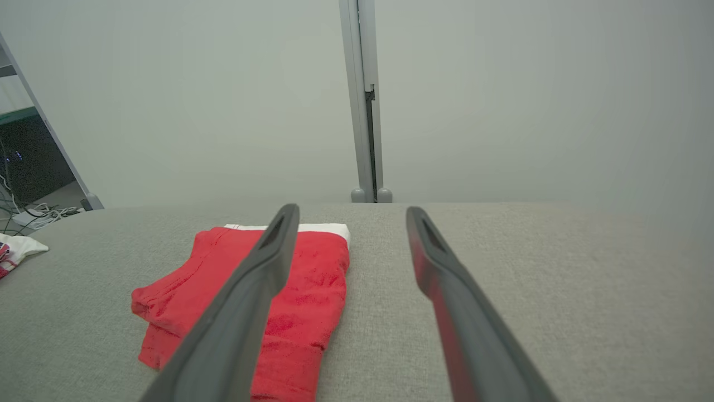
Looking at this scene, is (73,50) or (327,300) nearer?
(327,300)

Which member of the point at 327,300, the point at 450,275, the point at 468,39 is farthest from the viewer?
the point at 468,39

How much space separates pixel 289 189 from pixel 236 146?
180mm

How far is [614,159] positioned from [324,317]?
2.319 feet

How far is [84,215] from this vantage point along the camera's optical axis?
0.521m

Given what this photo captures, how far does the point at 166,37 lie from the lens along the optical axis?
617mm

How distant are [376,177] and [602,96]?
0.495m

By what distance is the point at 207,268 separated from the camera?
0.243 meters

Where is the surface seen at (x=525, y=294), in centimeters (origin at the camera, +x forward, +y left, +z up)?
(24.7, -15.6, -8.8)

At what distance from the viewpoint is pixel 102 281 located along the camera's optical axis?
1.030 feet

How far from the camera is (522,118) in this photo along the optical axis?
0.566 m

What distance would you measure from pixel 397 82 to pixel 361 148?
17.3 centimetres

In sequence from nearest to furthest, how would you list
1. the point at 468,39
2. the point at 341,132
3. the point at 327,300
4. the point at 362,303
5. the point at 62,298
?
the point at 327,300
the point at 362,303
the point at 62,298
the point at 468,39
the point at 341,132

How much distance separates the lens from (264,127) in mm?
685

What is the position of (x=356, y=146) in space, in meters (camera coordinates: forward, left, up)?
(0.671, 0.000, 0.129)

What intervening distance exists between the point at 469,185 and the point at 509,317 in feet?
1.572

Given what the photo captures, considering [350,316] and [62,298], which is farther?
[62,298]

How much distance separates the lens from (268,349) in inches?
7.13

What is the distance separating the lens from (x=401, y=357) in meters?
0.207

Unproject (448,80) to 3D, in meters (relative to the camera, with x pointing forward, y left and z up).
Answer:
(0.558, -0.190, 0.245)

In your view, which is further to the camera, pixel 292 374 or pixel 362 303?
pixel 362 303

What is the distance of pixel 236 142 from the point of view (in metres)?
0.721

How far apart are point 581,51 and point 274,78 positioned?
24.57 inches
